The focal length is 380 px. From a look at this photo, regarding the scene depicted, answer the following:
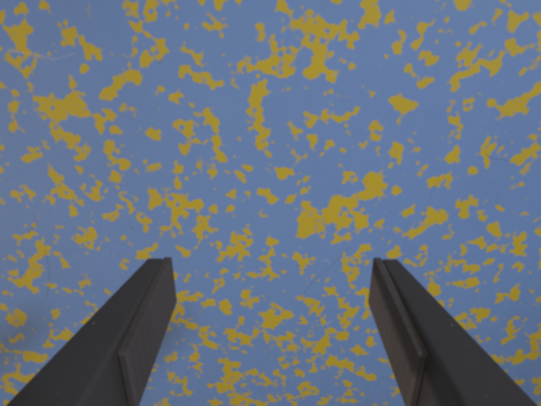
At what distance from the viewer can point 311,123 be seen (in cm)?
14.7

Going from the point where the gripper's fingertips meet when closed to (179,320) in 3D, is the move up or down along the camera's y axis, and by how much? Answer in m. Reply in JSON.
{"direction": "down", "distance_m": 0.037}

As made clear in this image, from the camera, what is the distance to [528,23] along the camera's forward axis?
13.3cm

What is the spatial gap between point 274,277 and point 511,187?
0.352ft

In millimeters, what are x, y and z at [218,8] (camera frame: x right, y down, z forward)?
(-18, -67, 132)

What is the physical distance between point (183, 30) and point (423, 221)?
122 millimetres

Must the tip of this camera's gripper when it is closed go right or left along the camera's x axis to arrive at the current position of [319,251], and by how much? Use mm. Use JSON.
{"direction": "right", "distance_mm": 22}

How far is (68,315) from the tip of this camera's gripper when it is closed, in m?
0.133

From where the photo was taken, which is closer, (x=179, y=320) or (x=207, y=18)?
(x=207, y=18)

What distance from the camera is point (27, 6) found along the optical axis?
0.132m

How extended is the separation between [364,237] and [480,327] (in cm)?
7.9

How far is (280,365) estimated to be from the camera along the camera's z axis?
0.197 meters

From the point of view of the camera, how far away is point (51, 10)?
132 mm

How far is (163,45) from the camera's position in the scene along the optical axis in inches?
5.37

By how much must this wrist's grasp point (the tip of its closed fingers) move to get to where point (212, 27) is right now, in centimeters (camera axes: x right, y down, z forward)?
(-2.1, -8.2, 3.3)

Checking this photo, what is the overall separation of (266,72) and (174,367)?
153mm

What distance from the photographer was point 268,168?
0.155 meters

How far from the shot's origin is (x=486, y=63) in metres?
0.139

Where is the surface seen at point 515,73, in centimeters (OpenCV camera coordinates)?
(9.0, -4.8, 14.0)

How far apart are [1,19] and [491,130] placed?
18.4 centimetres

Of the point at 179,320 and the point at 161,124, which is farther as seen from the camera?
the point at 179,320

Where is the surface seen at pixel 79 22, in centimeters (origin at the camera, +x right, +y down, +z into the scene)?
(-6.7, -6.3, 13.4)

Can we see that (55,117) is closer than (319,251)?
Yes

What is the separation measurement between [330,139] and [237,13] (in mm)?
56

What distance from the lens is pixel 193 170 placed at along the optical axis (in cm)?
15.5
